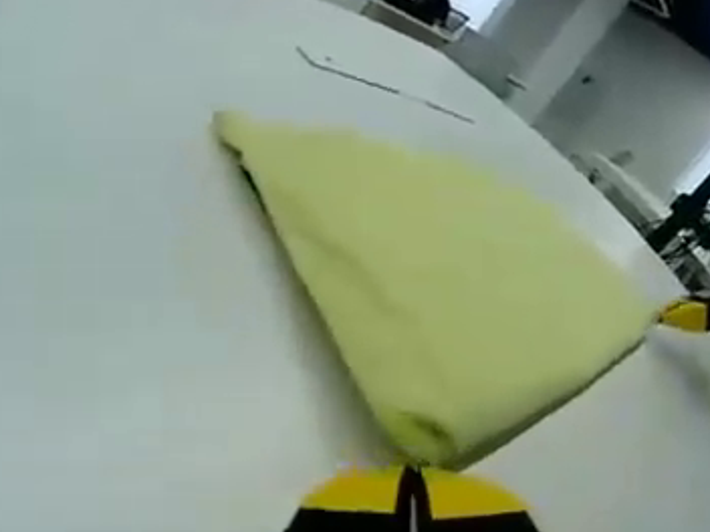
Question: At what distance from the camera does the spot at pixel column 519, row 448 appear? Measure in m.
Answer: The depth is 0.160 meters.

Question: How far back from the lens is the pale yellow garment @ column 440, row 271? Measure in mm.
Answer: About 220 millimeters from the camera.

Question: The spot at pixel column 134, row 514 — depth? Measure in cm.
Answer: Maybe 8.4 centimeters.

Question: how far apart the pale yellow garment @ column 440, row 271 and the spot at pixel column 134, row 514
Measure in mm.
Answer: Close to 180 millimeters.

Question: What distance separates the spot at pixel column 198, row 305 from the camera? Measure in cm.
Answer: Roughly 14.3 centimeters from the viewpoint.

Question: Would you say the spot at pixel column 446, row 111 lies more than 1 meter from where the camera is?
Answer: nope

